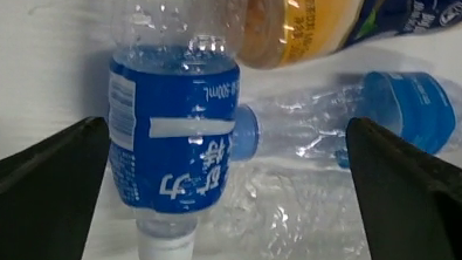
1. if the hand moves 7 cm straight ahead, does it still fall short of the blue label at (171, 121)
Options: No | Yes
No
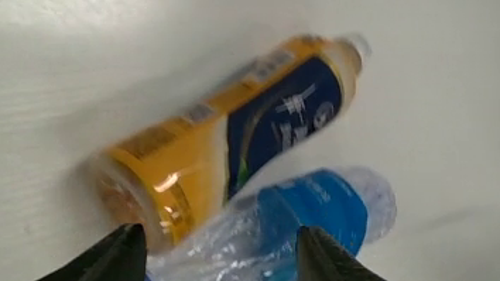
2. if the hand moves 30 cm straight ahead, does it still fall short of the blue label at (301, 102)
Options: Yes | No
No
